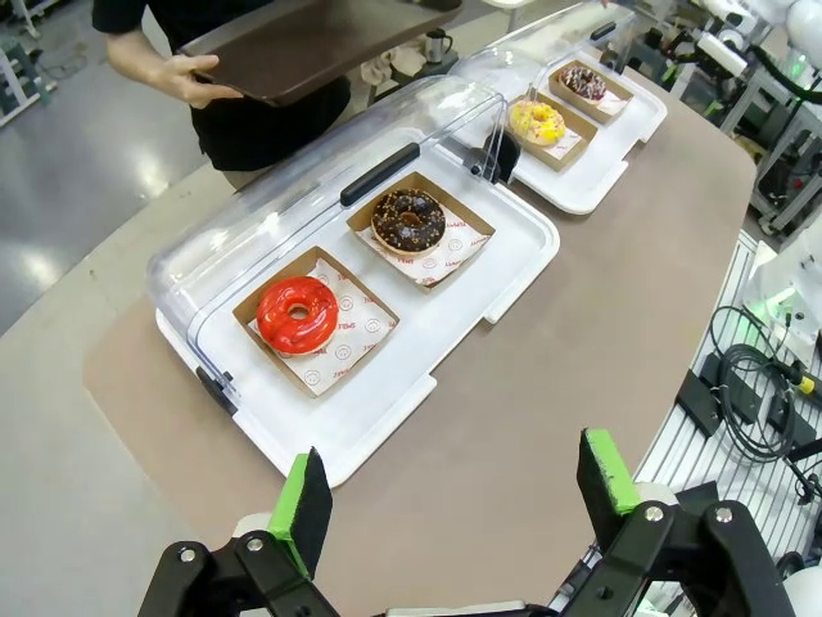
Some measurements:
**Would a person facing the camera see the red donut at x=301, y=333 to the right of the yellow donut at x=537, y=122?**
yes

**If the chocolate donut at x=406, y=219 were turned to face the yellow donut at x=537, y=122, would it be facing to the right or left in the photo?**
right

